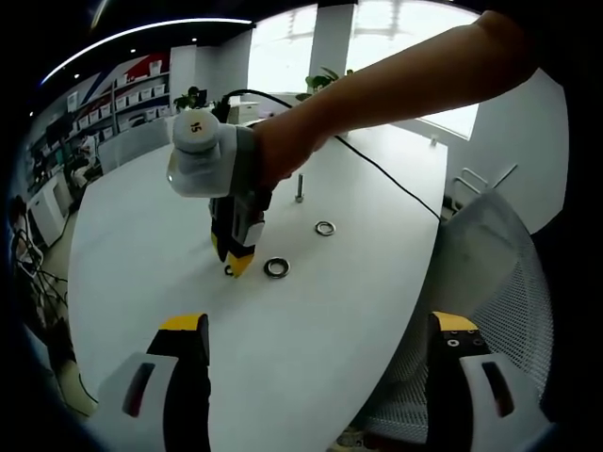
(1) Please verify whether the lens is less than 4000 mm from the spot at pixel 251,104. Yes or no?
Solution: yes
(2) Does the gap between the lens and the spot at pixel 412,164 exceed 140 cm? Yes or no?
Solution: no
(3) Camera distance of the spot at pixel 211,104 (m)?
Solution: approximately 2.708 m
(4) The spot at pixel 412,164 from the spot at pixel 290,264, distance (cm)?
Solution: approximately 71.2 cm
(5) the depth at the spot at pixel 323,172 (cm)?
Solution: approximately 53.3 cm
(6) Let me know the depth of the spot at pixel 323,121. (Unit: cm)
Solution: approximately 16.0 cm
